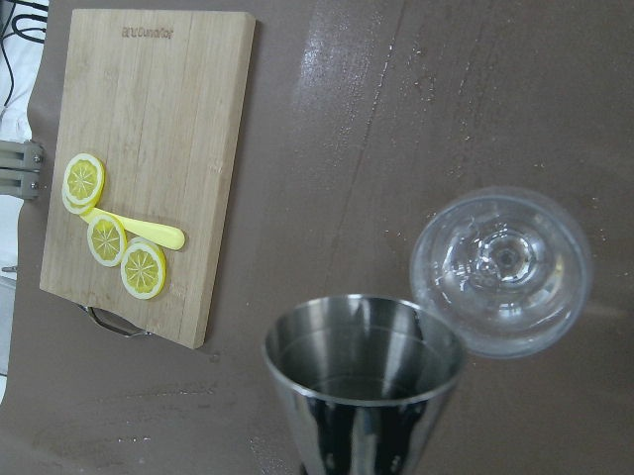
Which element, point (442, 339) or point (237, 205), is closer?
point (442, 339)

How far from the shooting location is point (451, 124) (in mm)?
366

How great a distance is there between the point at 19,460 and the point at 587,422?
0.674 m

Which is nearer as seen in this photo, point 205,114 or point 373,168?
point 373,168

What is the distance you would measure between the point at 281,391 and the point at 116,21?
47.8 centimetres

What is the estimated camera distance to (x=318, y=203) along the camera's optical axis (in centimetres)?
41.7

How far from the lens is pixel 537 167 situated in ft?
1.120

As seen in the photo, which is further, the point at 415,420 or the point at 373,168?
the point at 373,168

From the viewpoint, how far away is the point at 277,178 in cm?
43.3

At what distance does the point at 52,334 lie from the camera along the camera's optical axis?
1.880 feet

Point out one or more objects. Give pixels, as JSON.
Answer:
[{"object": "glass", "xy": [500, 272]}]

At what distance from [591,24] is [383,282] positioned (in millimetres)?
244

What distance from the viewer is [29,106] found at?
1.850 ft

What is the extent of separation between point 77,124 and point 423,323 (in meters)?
0.484

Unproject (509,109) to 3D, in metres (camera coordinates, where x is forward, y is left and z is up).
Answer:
(0.348, -0.145, 0.099)

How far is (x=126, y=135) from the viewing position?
0.488 m

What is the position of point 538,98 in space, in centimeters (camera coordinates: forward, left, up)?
(33.9, -16.3, 10.5)

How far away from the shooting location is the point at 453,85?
364 millimetres
